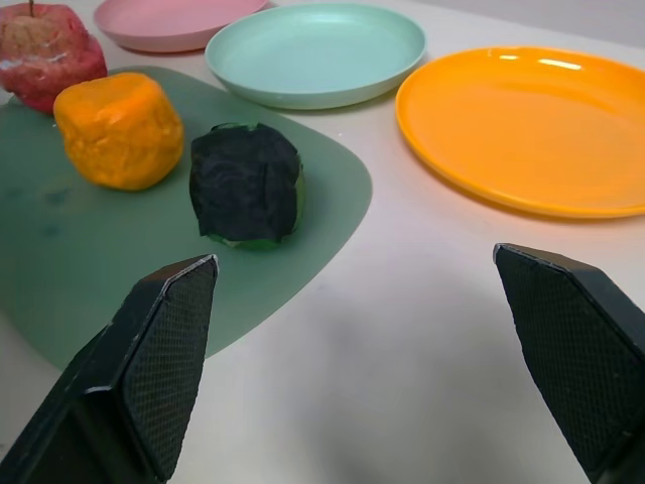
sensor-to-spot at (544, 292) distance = 7.9 cm
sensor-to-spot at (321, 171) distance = 25.5 cm
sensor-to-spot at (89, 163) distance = 22.1 cm
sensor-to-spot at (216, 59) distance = 35.0 cm
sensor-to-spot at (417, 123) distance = 27.8 cm
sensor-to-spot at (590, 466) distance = 6.7 cm
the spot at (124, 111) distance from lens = 20.9 cm
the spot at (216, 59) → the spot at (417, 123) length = 19.2 cm
